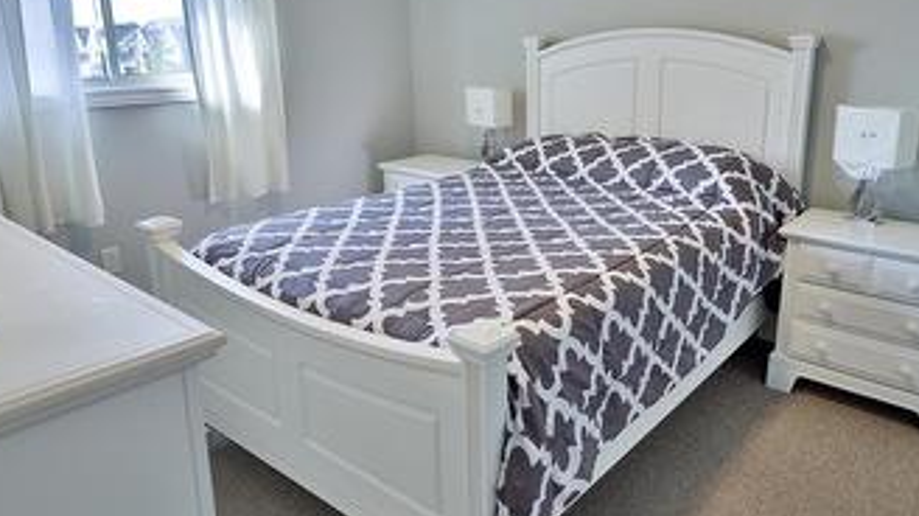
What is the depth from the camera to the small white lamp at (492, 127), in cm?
353.1
